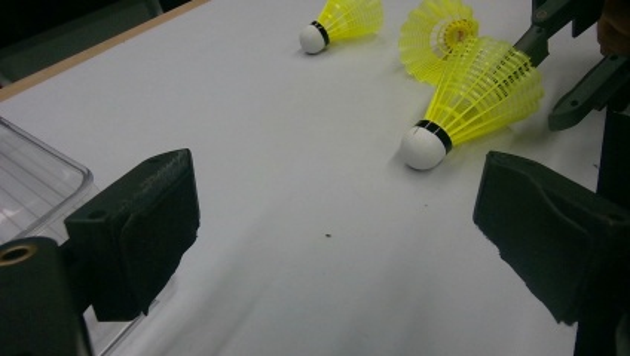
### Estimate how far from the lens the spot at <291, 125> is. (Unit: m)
0.252 m

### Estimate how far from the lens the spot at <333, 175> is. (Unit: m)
0.210 m

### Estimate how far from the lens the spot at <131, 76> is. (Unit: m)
0.343 m

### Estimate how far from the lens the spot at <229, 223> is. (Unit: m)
0.192 m

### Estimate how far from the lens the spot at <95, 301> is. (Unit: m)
0.066 m

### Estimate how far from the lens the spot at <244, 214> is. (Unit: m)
0.195 m

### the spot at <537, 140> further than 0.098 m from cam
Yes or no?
yes

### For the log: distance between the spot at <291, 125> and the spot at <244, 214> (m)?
0.088 m

